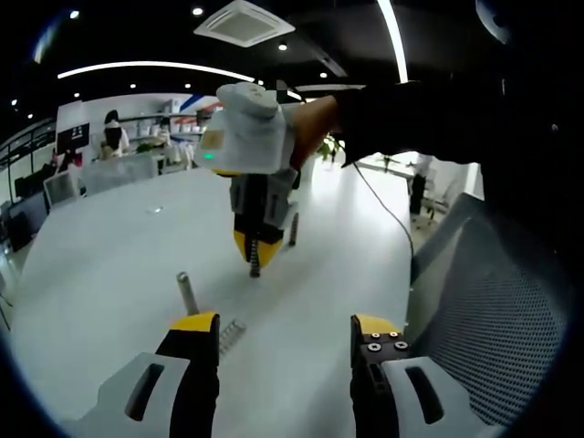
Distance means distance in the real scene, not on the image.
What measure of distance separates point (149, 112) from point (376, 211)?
4.922m

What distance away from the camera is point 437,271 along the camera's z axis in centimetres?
24.5

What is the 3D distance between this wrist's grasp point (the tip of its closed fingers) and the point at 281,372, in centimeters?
7.2

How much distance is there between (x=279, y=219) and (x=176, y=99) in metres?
5.094

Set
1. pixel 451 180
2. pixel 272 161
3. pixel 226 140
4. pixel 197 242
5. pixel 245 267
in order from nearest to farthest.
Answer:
pixel 226 140 → pixel 272 161 → pixel 245 267 → pixel 197 242 → pixel 451 180

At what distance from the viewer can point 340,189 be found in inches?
31.81

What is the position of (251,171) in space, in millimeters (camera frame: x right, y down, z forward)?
(-29, -42, 142)

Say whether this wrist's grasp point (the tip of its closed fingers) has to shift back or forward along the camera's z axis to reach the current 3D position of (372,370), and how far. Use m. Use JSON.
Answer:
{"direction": "back", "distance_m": 0.058}

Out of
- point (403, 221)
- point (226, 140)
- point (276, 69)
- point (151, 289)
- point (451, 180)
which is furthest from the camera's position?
point (276, 69)

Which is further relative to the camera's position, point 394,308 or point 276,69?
point 276,69

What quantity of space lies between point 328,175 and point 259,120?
1049 millimetres

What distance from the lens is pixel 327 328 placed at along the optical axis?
0.606 feet

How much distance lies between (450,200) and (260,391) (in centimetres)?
419.4

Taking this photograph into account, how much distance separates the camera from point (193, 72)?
3118 millimetres

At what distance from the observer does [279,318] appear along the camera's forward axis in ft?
0.638

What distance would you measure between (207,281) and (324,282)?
0.518 ft

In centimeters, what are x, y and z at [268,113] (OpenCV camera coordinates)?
(-1.4, -7.7, 11.7)

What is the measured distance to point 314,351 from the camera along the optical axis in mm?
157

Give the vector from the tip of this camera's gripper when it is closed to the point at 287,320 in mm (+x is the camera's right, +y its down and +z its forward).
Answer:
(-5, 43, 76)

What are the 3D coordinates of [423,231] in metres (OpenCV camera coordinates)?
(2.067, 0.079, 2.465)

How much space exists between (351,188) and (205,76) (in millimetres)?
4912

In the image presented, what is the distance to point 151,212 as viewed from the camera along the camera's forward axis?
1.403 feet

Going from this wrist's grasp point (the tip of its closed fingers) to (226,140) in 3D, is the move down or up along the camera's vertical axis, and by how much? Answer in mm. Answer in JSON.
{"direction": "up", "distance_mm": 120}

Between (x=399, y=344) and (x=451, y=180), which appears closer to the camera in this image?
(x=399, y=344)

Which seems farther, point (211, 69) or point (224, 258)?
point (211, 69)

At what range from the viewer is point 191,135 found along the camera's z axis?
361.7 centimetres

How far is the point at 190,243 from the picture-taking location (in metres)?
0.315
